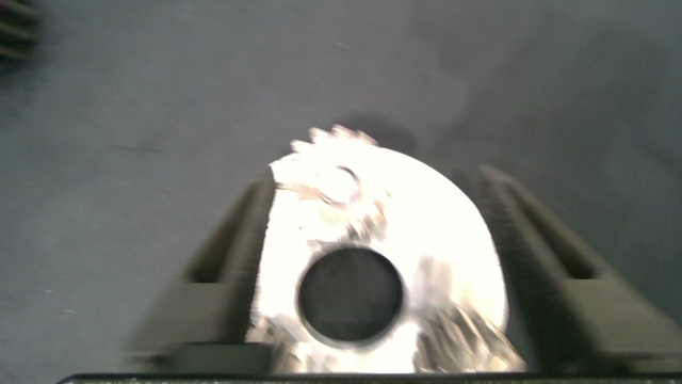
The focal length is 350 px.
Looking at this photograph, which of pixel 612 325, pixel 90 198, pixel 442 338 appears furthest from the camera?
pixel 90 198

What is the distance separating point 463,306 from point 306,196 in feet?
0.277

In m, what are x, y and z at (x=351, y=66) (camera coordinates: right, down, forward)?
(0.002, -0.058, 0.158)

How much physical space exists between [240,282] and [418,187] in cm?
9.1

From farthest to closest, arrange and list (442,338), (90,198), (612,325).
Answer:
1. (90,198)
2. (442,338)
3. (612,325)

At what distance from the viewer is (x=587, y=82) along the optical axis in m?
0.154

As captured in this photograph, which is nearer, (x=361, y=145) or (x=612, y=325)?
(x=612, y=325)

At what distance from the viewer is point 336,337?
165 millimetres

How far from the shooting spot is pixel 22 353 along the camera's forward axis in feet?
0.583

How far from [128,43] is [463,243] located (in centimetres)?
18.0

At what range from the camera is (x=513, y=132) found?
157 millimetres

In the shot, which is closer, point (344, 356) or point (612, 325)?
point (612, 325)

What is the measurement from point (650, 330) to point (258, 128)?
150mm

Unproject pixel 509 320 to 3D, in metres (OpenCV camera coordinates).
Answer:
(0.078, 0.061, 0.163)

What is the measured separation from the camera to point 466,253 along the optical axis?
152 mm

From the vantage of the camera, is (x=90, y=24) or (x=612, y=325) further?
(x=90, y=24)

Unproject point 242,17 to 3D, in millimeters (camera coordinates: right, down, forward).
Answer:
(-48, -81, 159)

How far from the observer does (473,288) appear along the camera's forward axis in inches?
5.96

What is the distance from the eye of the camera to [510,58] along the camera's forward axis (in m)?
0.155

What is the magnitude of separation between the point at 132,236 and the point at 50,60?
92mm

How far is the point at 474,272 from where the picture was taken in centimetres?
15.1

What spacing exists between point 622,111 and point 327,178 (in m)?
0.136

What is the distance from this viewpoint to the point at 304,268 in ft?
0.521
